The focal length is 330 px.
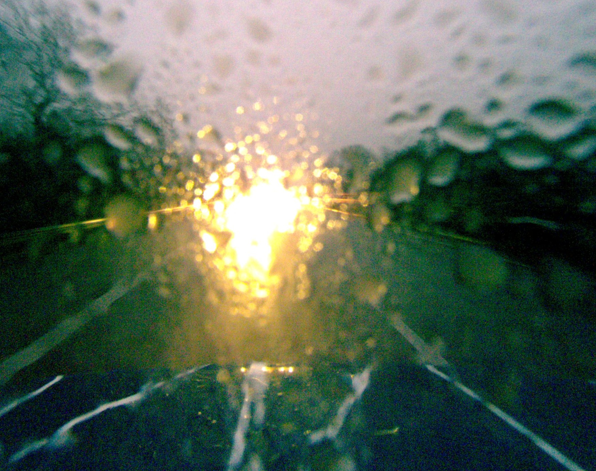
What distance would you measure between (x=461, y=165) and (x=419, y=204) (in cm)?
5788

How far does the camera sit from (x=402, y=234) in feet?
41.5

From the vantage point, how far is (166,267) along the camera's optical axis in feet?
25.8

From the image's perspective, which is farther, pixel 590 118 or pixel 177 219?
pixel 590 118

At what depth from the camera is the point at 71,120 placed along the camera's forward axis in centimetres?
3640

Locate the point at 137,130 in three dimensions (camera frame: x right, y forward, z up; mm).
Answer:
(-30333, 58041, 19708)

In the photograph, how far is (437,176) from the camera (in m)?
64.0

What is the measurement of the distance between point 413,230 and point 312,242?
4661mm

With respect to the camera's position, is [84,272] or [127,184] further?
[127,184]

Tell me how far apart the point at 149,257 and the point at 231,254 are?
2.31 meters

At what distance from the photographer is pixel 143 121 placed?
5903 cm

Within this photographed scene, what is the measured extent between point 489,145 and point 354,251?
164ft

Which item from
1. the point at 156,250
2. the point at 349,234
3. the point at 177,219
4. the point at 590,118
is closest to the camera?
the point at 156,250

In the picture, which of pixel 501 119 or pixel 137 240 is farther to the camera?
pixel 501 119

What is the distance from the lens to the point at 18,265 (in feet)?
26.6

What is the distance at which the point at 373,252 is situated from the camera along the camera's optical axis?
9.36m

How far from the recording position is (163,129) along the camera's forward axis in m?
67.6

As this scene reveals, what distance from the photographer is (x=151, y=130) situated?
216 ft

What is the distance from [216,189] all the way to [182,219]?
52740mm

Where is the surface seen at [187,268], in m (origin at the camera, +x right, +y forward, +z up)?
(-2.61, 7.69, -0.76)

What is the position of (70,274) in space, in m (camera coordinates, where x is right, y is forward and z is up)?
(-5.11, 7.10, -0.89)

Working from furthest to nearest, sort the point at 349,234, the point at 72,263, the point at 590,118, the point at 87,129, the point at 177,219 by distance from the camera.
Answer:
the point at 590,118 > the point at 87,129 > the point at 177,219 > the point at 349,234 > the point at 72,263

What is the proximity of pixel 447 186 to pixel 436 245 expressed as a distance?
5588 cm
